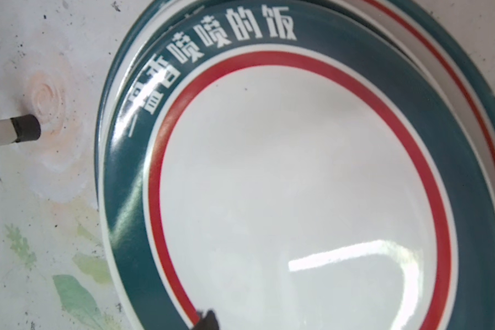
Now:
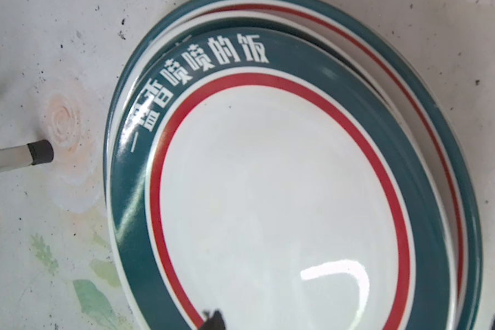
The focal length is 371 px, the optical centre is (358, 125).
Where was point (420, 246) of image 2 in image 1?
[465, 247]
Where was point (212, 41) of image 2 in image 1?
[230, 12]
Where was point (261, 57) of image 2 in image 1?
[288, 33]
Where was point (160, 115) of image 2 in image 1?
[164, 96]
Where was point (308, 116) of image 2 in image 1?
[335, 102]
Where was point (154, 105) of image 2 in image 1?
[157, 85]
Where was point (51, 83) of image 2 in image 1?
[32, 58]
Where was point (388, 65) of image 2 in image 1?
[438, 46]
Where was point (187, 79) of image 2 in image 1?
[198, 56]
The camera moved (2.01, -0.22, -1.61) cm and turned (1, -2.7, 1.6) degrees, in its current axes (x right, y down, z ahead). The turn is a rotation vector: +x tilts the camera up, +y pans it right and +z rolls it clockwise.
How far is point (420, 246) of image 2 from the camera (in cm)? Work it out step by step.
Match in image 1: (465, 247)
Lens distortion: small, but non-square pixels can throw off triangulation
Depth ≈ 14.1 cm
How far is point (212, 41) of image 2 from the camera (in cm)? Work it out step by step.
Match in image 1: (230, 12)
Lens distortion: small, but non-square pixels can throw off triangulation
Depth ≈ 15.8 cm
